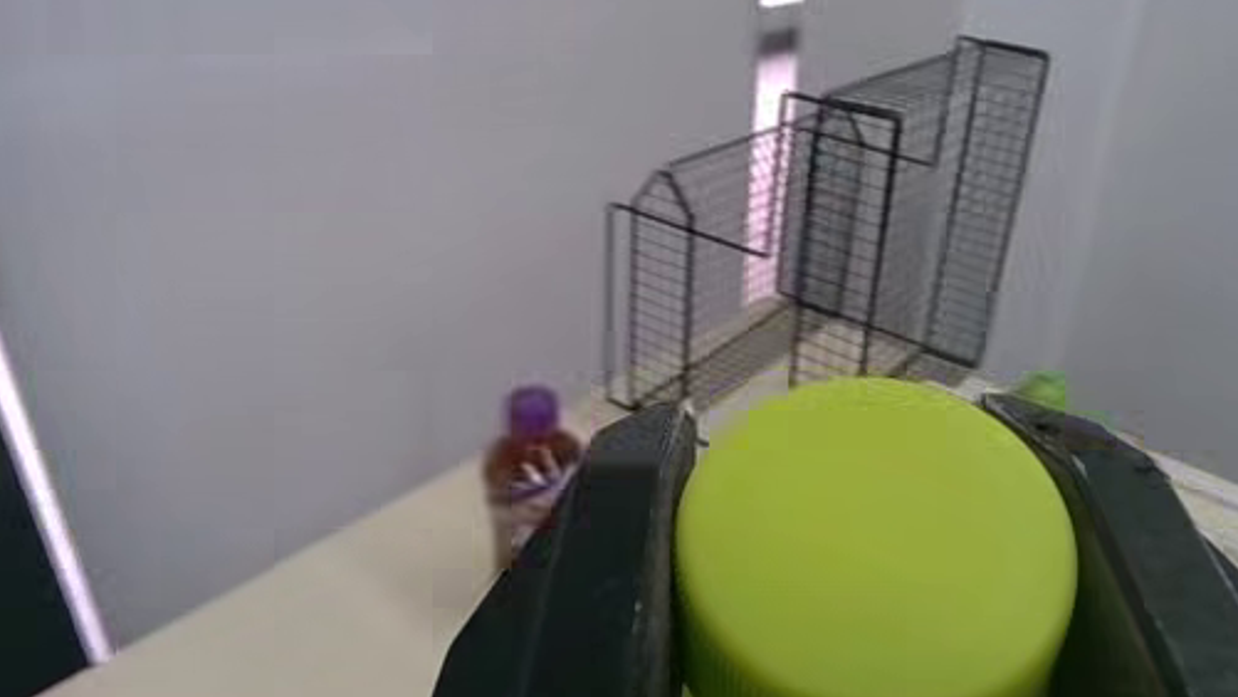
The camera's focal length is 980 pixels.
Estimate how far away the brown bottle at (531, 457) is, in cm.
57.3
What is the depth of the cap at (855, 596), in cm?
7.0
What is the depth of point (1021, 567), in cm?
7.1
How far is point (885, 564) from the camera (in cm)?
7.2
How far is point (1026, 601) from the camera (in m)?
0.069
